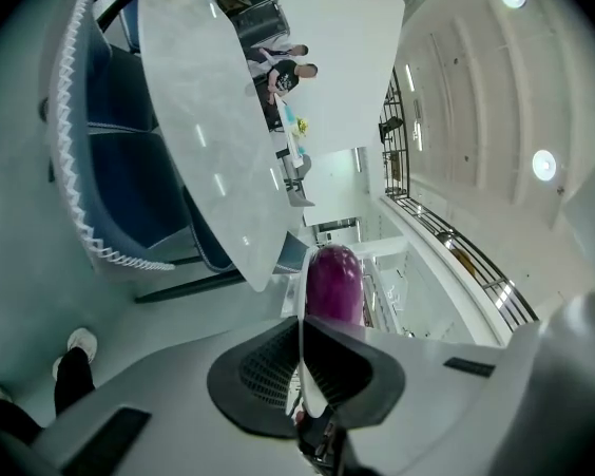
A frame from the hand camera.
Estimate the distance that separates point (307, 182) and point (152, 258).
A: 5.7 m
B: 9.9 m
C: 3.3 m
A
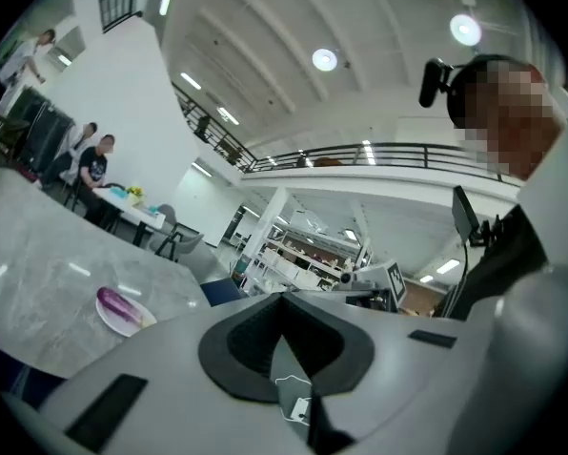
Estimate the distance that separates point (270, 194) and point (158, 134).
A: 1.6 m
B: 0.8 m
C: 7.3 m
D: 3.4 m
D
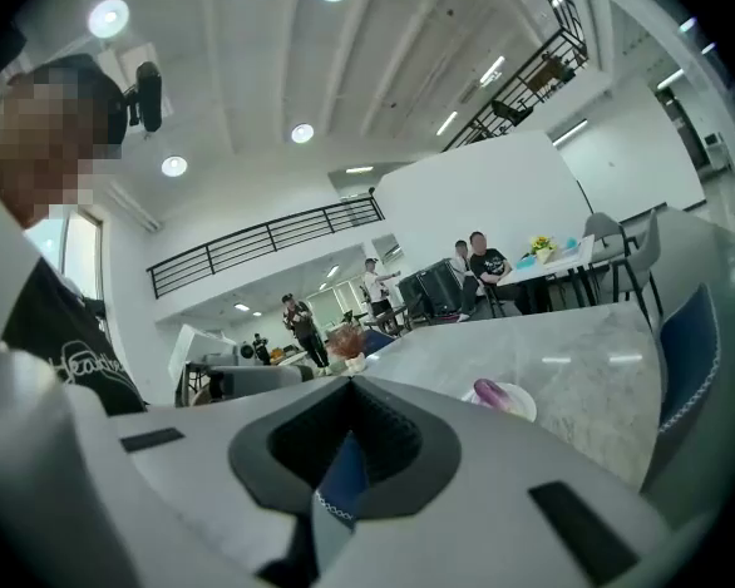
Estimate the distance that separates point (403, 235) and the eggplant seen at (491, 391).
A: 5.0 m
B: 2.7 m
A
